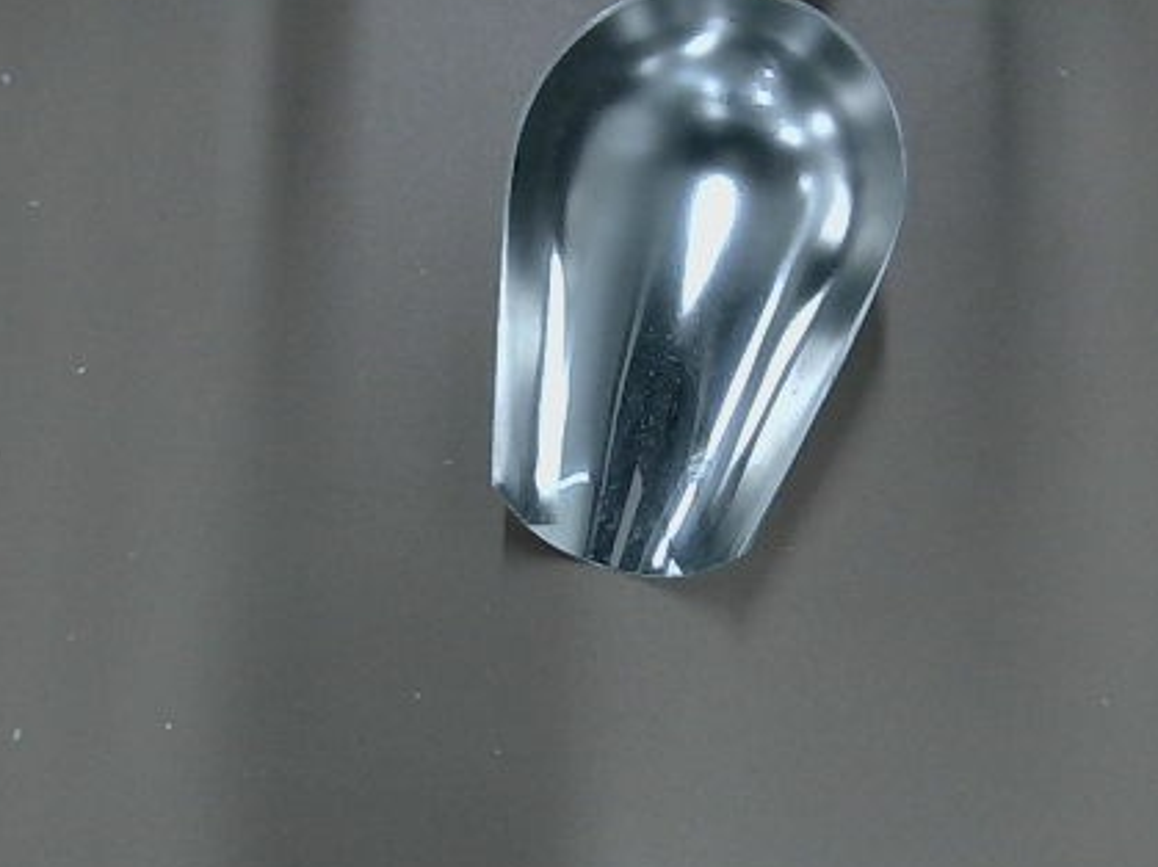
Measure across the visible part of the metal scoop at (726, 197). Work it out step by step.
Real size ≈ 9.5 cm
Edges: (516, 158), (896, 229)
Apparent size = √((896 − 516)² + (229 − 158)²) = 387 px
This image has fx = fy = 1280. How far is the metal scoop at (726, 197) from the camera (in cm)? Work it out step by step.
Distance from the camera = focal length × real size ÷ apparent size = 1280 × 9.5 ÷ 387 = 31.4 cm
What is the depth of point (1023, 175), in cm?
34.6
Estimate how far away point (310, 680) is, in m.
0.349
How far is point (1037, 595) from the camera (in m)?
0.334
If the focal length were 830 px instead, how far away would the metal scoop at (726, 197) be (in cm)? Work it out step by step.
Distance from the camera = focal length × real size ÷ apparent size = 830 × 9.5 ÷ 387 = 20.4 cm
